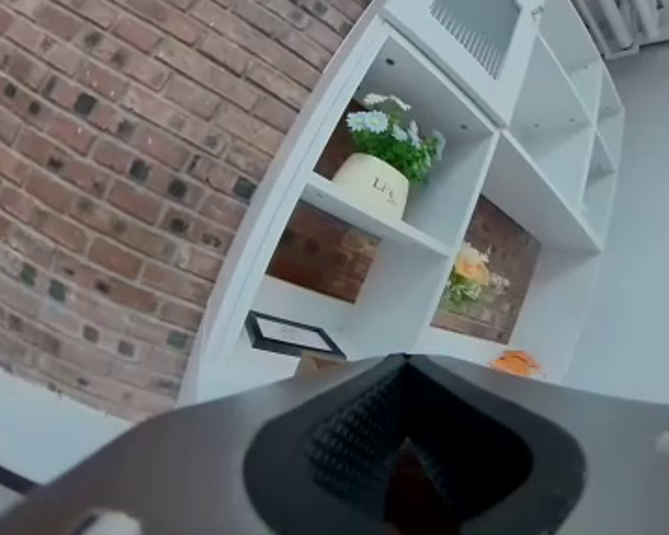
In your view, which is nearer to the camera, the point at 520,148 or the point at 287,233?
the point at 520,148

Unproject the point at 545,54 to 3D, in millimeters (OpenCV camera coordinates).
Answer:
(493, -517, 436)

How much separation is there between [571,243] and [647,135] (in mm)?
804

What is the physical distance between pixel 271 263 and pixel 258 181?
0.183 m

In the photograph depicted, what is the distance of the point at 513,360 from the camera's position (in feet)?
2.671

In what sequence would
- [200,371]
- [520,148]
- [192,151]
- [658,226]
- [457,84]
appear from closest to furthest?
[200,371], [457,84], [520,148], [192,151], [658,226]

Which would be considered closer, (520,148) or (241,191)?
(520,148)

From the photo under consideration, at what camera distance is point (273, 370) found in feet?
1.253

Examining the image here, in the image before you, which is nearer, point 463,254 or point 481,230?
point 463,254

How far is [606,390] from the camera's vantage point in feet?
2.137

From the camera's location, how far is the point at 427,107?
43.5 centimetres

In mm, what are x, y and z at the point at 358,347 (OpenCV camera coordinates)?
(45, 163, 574)

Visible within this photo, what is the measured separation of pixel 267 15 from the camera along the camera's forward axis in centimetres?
50.0

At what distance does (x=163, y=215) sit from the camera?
21.78 inches

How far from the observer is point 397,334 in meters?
0.486

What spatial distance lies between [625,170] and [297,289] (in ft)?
4.652

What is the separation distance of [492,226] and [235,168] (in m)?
0.838

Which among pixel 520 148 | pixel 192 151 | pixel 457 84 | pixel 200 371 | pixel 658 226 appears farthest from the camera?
pixel 658 226

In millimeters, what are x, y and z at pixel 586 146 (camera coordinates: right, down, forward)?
(731, -344, 565)

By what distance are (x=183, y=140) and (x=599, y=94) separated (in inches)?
47.40

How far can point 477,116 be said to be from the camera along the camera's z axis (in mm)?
393

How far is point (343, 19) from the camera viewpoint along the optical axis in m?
0.554

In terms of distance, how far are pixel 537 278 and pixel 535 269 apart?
0.132ft
